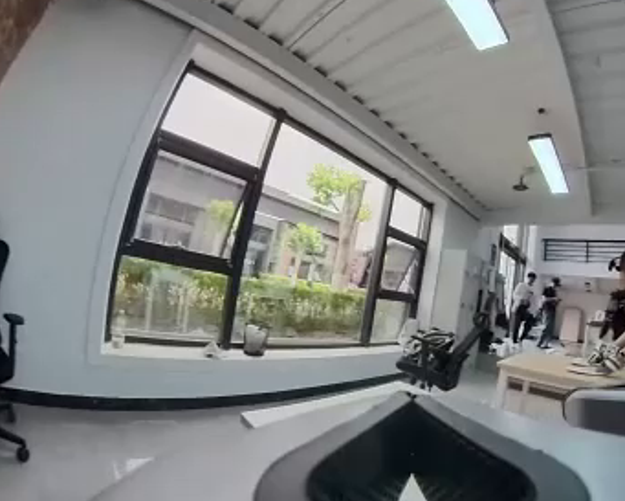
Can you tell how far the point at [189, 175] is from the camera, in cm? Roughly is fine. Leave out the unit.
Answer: 218
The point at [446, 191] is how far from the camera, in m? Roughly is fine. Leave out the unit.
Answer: 3.47
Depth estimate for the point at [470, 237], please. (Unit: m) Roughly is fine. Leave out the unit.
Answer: 4.05
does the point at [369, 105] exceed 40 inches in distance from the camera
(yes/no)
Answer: yes
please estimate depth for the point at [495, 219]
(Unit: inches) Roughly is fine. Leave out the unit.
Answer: 157
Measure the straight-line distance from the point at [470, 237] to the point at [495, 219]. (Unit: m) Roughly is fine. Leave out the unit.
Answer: 0.61
